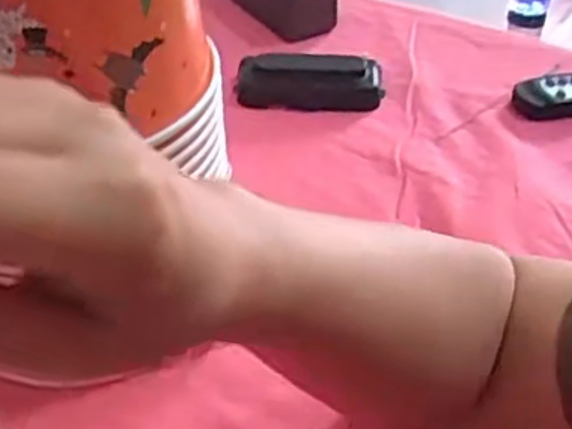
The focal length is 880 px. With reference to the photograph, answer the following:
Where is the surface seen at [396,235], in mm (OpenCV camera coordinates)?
(45, 9, 361)

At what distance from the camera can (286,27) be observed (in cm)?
74.6

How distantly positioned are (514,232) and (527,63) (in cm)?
21.6

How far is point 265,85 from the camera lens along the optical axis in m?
0.65

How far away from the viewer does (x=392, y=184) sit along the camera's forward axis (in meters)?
0.58

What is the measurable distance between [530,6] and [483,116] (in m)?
0.87

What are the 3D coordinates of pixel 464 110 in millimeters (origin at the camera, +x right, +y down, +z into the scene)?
(133, -78, 657)

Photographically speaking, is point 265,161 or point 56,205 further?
point 265,161

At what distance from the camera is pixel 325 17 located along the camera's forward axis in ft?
2.44

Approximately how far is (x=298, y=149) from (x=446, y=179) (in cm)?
10.5

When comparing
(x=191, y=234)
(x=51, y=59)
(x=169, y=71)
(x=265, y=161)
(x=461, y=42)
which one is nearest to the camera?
(x=191, y=234)

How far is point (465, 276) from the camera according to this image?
377 millimetres

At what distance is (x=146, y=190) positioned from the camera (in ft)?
0.62

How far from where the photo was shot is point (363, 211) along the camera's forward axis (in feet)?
1.86

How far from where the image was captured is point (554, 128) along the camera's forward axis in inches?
24.89

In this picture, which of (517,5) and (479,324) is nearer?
(479,324)

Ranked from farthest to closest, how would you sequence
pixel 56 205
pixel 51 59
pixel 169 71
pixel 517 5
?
pixel 517 5 > pixel 169 71 > pixel 51 59 > pixel 56 205

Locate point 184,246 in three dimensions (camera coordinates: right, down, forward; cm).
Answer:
(-2.4, 0.7, 20.6)

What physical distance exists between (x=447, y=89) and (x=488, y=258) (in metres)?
0.31

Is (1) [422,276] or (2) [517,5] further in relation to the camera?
(2) [517,5]

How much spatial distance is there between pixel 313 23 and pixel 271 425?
41.2cm

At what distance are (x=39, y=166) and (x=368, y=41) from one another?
0.60 m

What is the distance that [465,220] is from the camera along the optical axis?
0.55 meters
